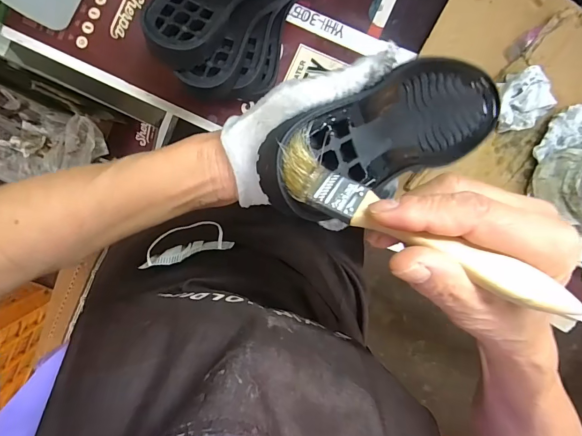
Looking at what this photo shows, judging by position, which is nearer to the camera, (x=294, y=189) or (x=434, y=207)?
(x=434, y=207)

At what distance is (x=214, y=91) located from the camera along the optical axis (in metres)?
0.32

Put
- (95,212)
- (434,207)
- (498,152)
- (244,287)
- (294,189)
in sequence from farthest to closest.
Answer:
(498,152) > (244,287) > (95,212) > (294,189) > (434,207)

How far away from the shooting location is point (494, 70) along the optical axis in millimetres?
394

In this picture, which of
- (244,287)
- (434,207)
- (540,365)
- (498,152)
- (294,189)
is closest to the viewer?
(434,207)

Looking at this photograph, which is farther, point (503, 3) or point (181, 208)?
point (503, 3)

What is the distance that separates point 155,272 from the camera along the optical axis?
35.2 centimetres

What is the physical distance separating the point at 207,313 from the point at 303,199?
9.5 cm

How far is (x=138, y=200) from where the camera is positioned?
23.8 centimetres

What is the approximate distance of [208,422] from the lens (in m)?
0.14

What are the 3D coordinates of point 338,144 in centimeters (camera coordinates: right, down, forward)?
(2.7, -4.2, 20.6)

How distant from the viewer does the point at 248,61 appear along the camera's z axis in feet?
1.13

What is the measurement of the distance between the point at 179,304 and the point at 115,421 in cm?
7.6

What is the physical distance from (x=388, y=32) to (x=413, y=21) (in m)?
0.03

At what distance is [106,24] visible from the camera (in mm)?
378

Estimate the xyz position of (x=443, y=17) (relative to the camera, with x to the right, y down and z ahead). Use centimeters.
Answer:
(16.4, -21.8, 38.1)

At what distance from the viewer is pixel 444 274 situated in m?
0.15

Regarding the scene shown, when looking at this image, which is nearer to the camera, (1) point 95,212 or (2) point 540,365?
(2) point 540,365

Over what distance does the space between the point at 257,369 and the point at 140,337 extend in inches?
2.84

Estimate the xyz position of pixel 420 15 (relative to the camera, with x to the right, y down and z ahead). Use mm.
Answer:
(142, -224, 388)

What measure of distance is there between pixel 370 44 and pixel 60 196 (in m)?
0.34

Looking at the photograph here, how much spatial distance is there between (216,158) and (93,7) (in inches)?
11.45

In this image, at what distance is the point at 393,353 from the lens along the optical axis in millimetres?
1295
